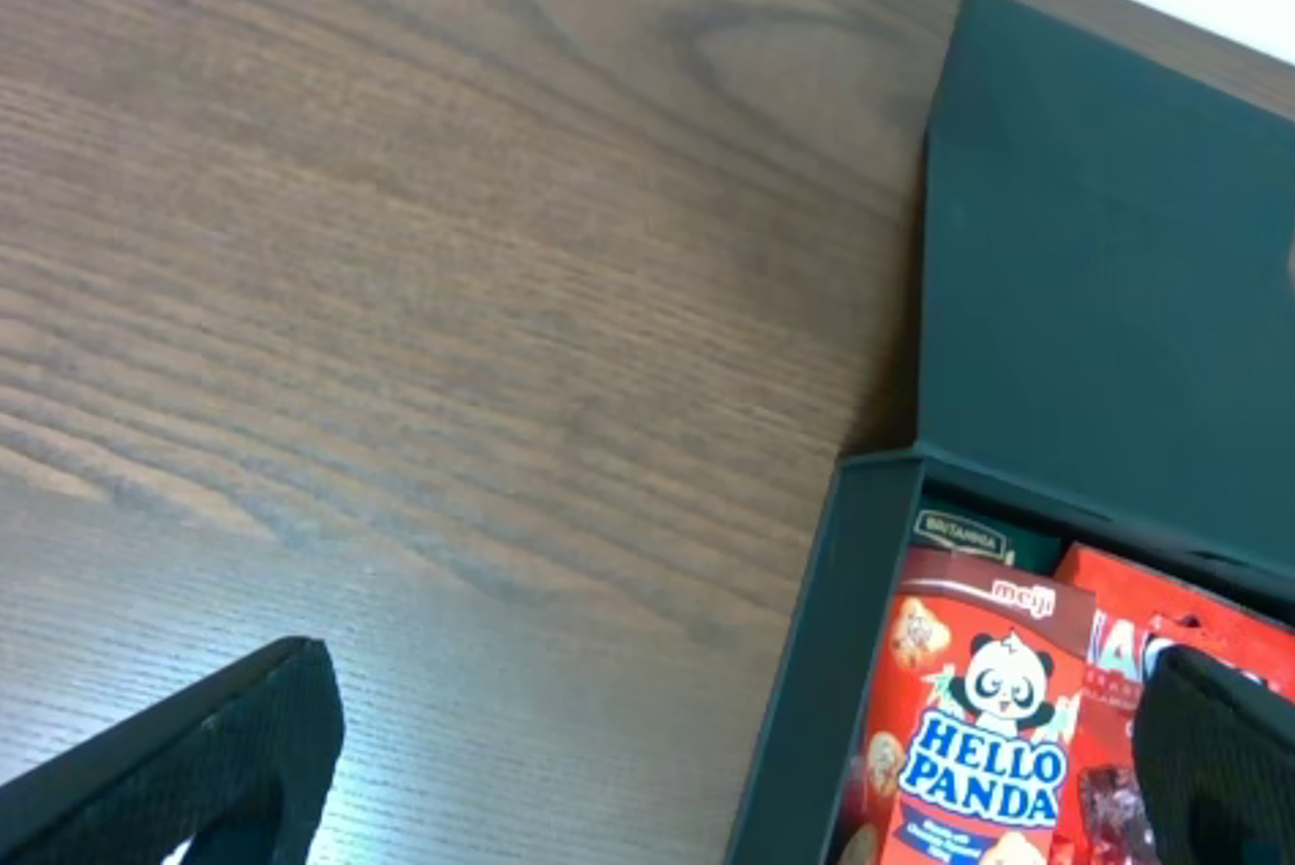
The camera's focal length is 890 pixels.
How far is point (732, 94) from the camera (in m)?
0.394
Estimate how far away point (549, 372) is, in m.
0.361
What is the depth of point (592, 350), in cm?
36.6
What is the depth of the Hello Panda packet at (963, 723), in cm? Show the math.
Real span: about 6.9 cm
Endpoints: (869, 700), (1068, 749)
Apparent span = sqrt((1068 - 869)^2 + (749 - 700)^2) = 205 px
Depth = focal length * real span / apparent span = 890 * 6.9 / 205 = 30.0 cm
